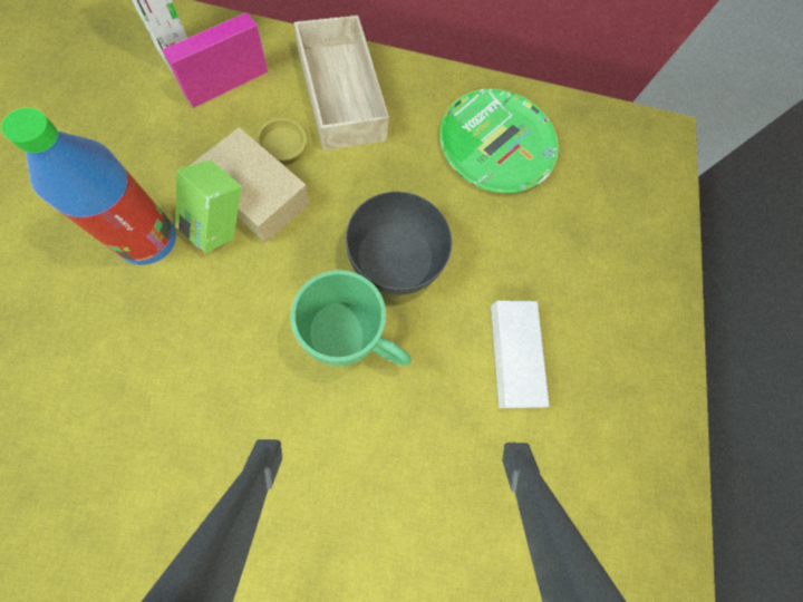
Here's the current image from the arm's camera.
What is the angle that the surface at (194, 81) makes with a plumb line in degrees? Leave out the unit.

0

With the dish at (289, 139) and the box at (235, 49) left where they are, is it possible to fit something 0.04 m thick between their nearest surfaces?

yes

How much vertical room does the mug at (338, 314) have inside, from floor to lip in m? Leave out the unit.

0.07

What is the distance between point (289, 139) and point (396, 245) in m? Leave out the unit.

0.20

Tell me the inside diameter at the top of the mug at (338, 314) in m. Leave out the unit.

0.08

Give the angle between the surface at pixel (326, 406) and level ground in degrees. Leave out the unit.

0

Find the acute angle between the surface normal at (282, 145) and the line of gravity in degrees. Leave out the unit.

0

